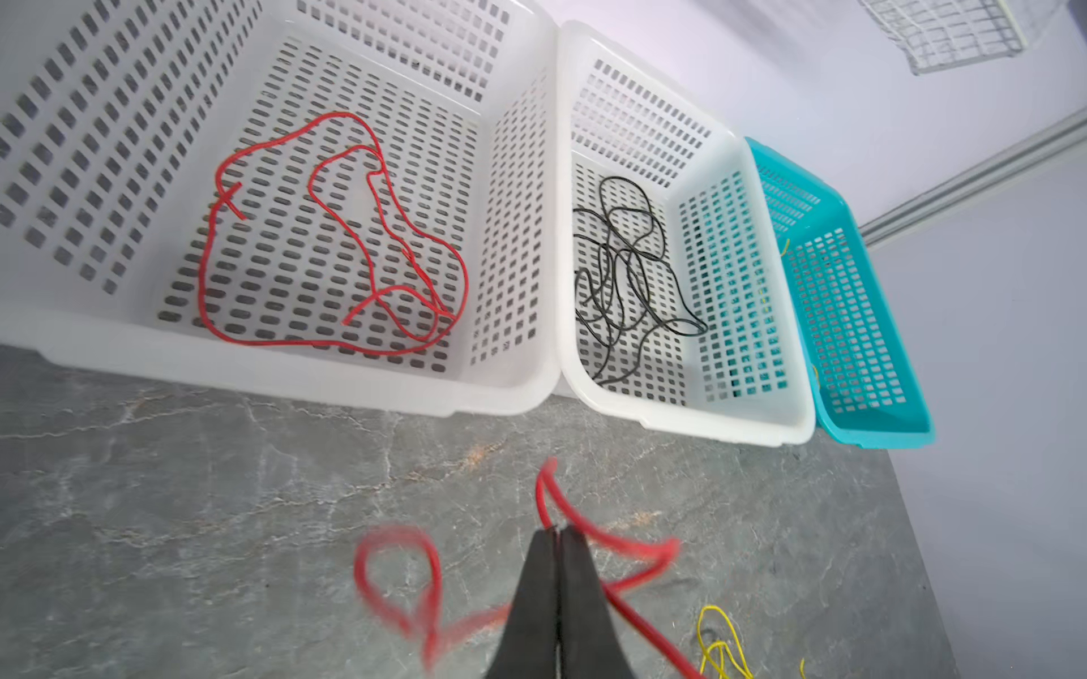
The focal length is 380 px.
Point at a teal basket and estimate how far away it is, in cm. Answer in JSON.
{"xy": [866, 390], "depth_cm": 52.0}
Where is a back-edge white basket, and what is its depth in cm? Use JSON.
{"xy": [722, 383], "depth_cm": 39.7}
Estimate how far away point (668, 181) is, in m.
0.492
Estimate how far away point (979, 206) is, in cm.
60.7
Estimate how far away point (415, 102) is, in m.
0.364
